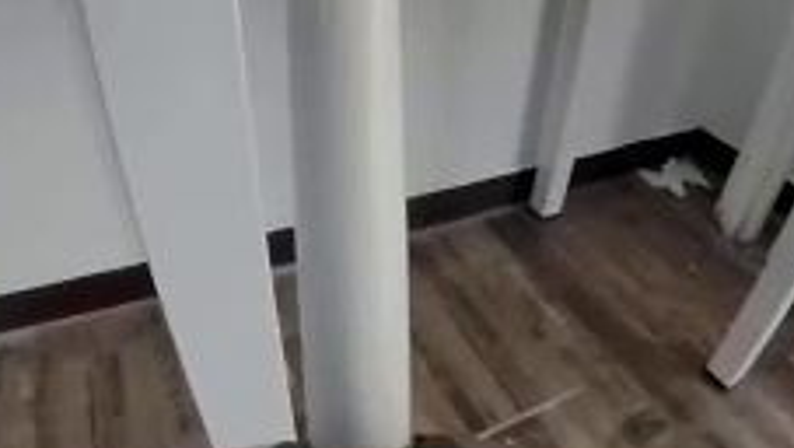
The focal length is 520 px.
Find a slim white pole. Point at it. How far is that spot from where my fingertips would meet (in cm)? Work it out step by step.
Where the fingertips would meet: at (388, 416), depth ≈ 11.0 cm
Slim white pole: at (330, 274), depth ≈ 9.6 cm
Ahead = object depth − fingertip depth = 9.6 − 11.0 = -1.4 cm
Right of the fingertips ≈ -1.2 cm
Down from the fingertips ≈ -3.5 cm
Distance = √(ahead² + right² + down²) = √((-1.4)² + (-1.2)² + (-3.5)²) = 4.0 cm
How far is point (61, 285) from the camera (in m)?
0.80
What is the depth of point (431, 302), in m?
0.90
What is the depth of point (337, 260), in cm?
9.5
